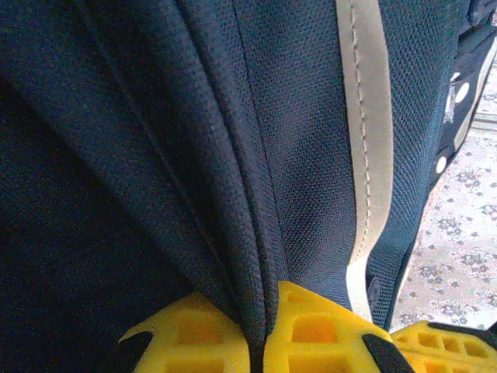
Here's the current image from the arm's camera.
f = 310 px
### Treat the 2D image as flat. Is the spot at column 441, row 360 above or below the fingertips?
The spot at column 441, row 360 appears below the fingertips in the 2D image.

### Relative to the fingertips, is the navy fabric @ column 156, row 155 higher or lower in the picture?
In the picture, the navy fabric @ column 156, row 155 appears higher than the fingertips.

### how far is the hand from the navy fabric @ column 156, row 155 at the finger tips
5.4 centimeters away.

